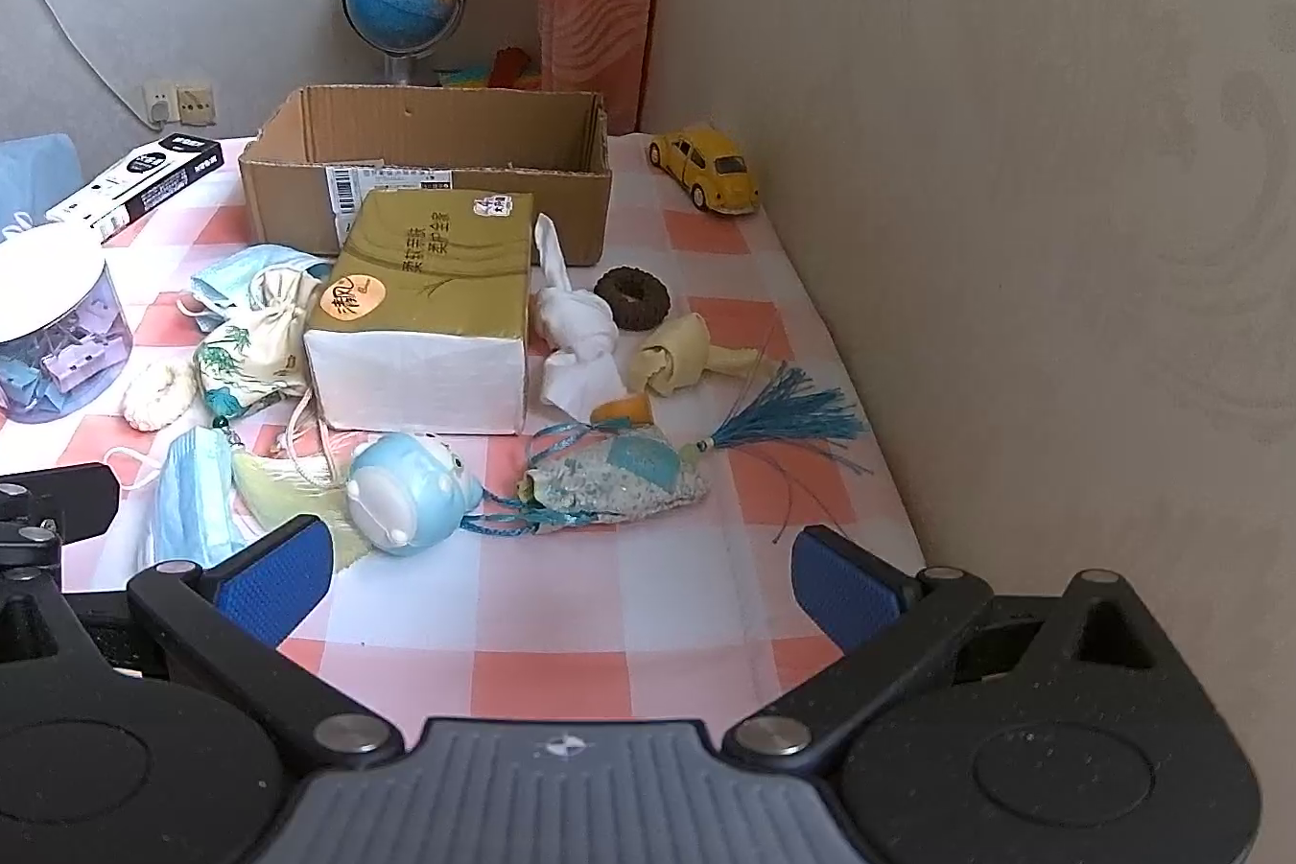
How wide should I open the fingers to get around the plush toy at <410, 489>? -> 0.046 m
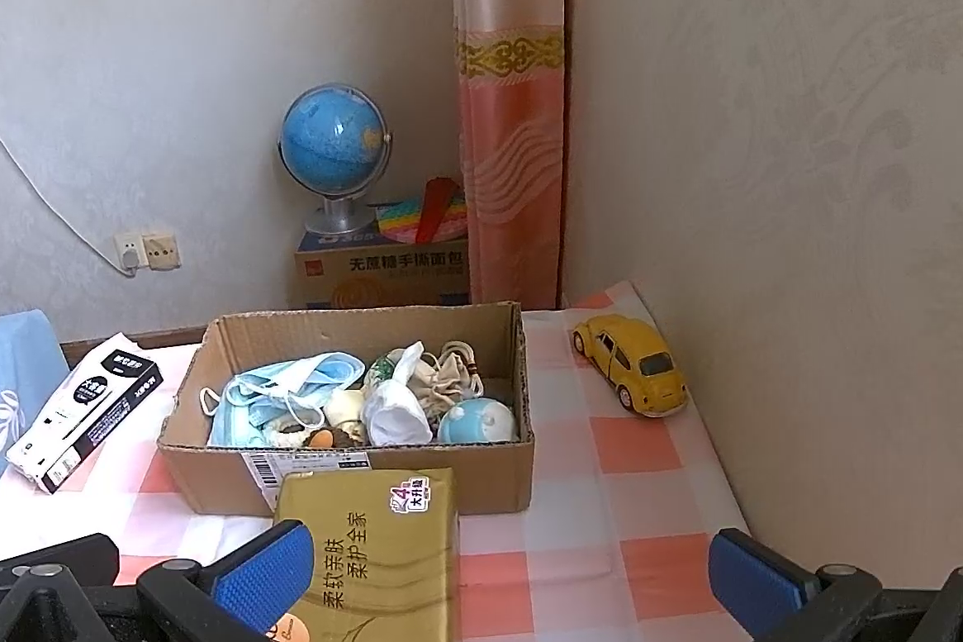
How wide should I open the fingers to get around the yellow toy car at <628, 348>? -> 0.052 m
